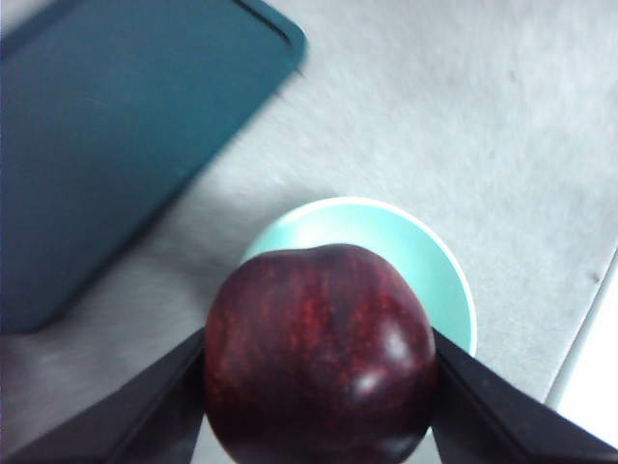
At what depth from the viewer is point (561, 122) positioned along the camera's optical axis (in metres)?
0.334

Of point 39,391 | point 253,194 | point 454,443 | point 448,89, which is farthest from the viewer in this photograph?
point 448,89

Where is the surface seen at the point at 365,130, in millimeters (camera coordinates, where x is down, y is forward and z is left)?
(-72, 310, -35)

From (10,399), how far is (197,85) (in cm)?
21.5

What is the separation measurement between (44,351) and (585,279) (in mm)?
335

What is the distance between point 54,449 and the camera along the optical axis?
7.0cm

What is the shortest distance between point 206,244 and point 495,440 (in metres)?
0.218

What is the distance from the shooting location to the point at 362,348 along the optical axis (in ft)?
0.308

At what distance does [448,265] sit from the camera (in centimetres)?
22.8

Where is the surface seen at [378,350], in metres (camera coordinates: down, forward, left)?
(0.025, 0.094, -0.013)

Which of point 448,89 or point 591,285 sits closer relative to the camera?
point 591,285

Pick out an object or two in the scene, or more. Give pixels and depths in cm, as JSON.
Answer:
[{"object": "plum", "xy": [319, 354], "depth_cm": 9.4}]

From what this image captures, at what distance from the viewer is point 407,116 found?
0.318m

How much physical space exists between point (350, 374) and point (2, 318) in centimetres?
22.9

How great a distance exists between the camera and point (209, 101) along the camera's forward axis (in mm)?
296

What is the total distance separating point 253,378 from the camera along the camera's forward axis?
0.096 meters

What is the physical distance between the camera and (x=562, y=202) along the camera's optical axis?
313mm

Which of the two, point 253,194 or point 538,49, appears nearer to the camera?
point 253,194
